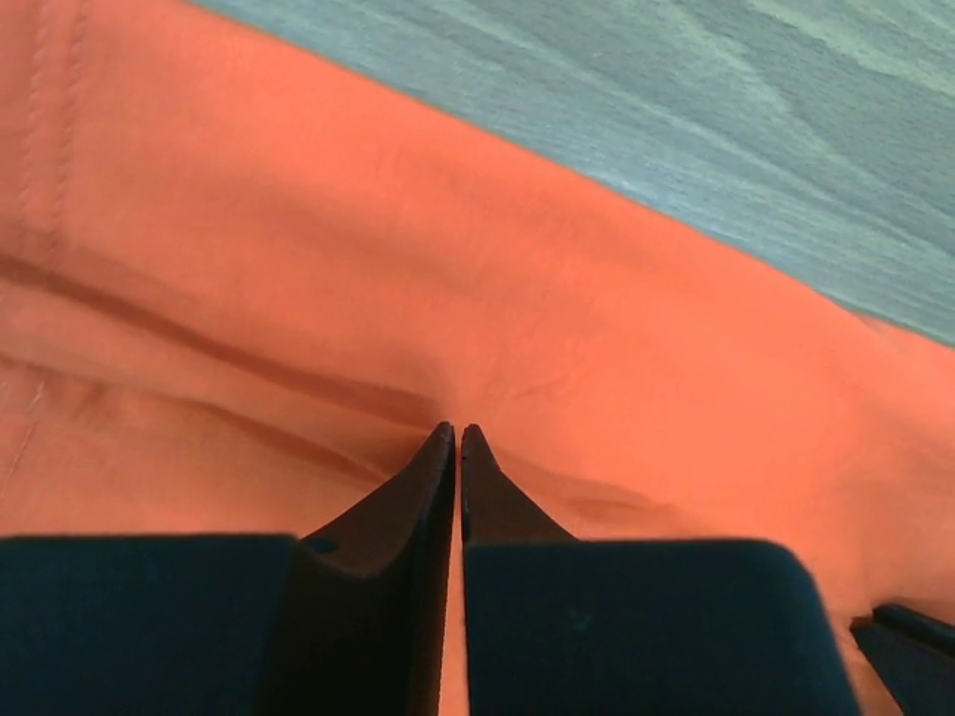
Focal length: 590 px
Does the orange cloth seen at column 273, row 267 lie left or right of the jaws?

left

tcp to the orange cloth along the approach axis, how far
[cm]

3.0 cm

